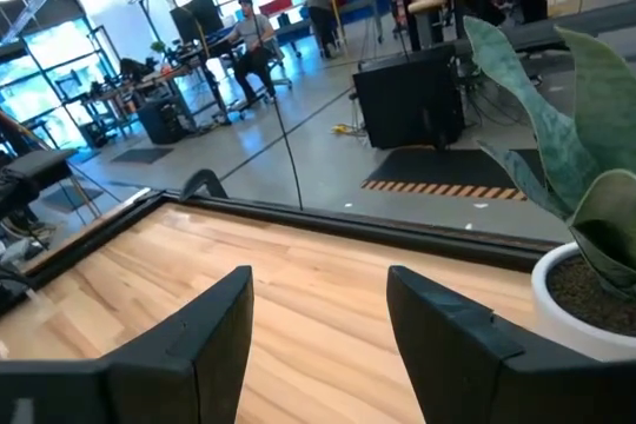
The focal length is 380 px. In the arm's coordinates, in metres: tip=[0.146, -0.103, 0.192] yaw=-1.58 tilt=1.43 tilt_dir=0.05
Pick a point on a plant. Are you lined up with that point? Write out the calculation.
Plant: at (604, 147)
Where the gripper would land if lowered straight down: below the image
Error right in the image ≈ 0.135 m
Error up in the image ≈ 0.089 m
Image right, in the arm's axes = (cos(yaw), sin(yaw)) = (cos(-1.58), sin(-1.58)) = (-0.009, -1.000)
Image up, in the arm's axes = (-sin(yaw), cos(yaw)) = (1.000, -0.009)
Move = error right * image right + error up * image up = 0.135 * (-0.009, -1.000) + 0.089 * (1.000, -0.009) = (0.088, -0.136) m
Target = tip + move = (0.146, -0.103) + (0.088, -0.136) = (0.234, -0.239) m
Length of the move = sqrt(0.088^2 + (-0.136)^2) = 0.162 m
Lined up (within 0.02 m)? 0.162 >= 0.02, so no
